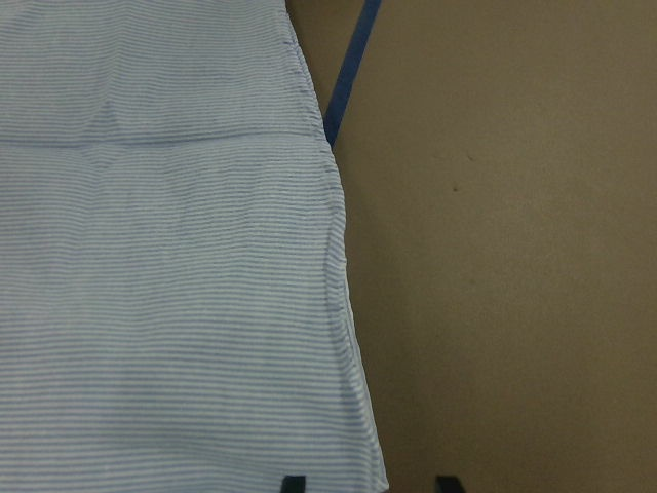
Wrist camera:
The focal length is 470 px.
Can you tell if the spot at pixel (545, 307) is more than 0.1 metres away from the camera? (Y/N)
Y.
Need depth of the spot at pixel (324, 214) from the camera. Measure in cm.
23.8 centimetres.
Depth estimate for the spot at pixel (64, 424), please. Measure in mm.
201 millimetres.
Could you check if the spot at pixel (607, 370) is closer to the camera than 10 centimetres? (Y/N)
N.
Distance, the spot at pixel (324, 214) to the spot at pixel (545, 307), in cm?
11.5 centimetres.
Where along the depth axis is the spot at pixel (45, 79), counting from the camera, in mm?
276 millimetres.
